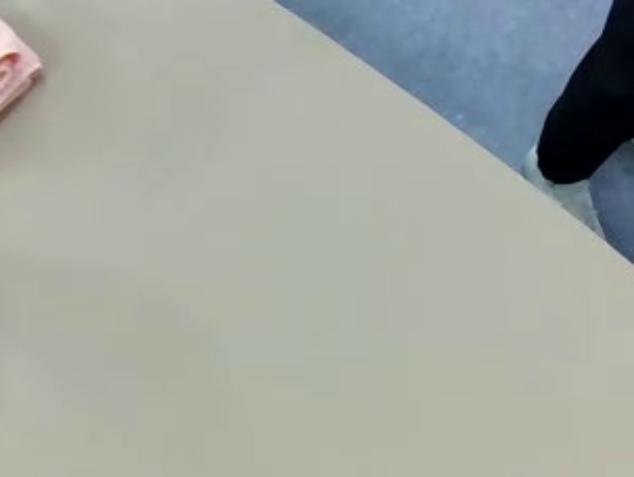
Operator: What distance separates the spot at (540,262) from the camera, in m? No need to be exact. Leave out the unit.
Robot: 0.71
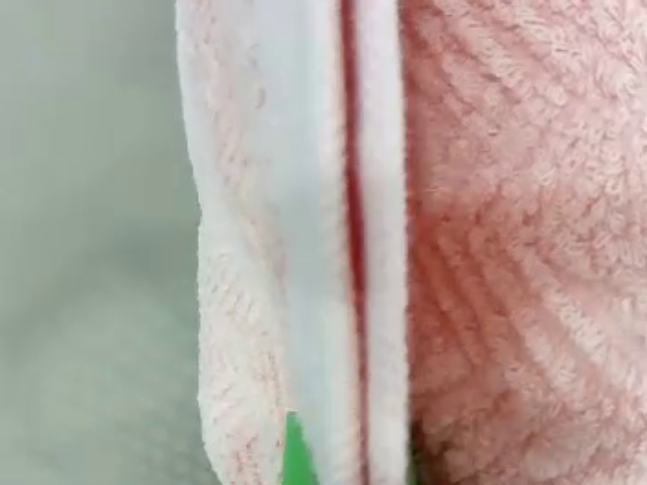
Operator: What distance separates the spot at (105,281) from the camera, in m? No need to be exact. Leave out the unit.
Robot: 0.51
